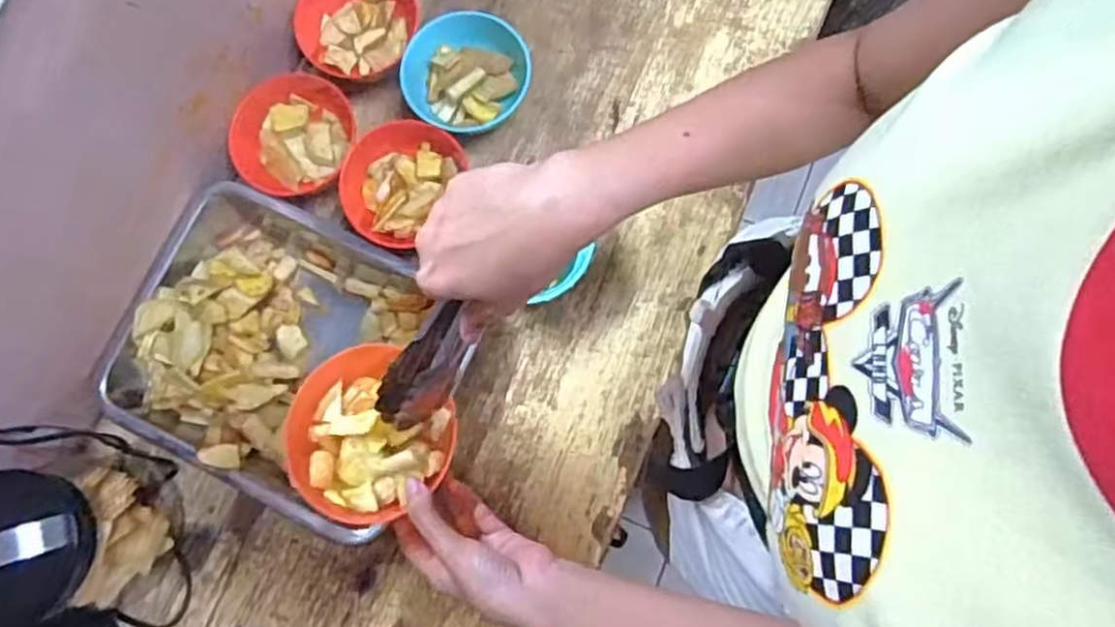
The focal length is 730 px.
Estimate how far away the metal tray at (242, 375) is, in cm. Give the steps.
Opposite edges: (102, 362), (401, 511)
Actual size ≈ 28.3 cm
Size in the image = √((401 - 102)² + (511 - 362)²) = 334 px
Depth = focal length · actual size / size in the image = 730 · 28.3 / 334 = 61.9 cm
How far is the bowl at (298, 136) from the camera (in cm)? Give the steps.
Opposite edges: (227, 134), (355, 134)
Actual size ≈ 11.7 cm
Size in the image = 355 - 227 = 128 px
Depth = focal length · actual size / size in the image = 730 · 11.7 / 128 = 66.7 cm
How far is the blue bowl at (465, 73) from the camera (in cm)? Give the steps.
Opposite edges: (398, 73), (531, 73)
Actual size ≈ 12.3 cm
Size in the image = 531 - 398 = 133 px
Depth = focal length · actual size / size in the image = 730 · 12.3 / 133 = 67.5 cm
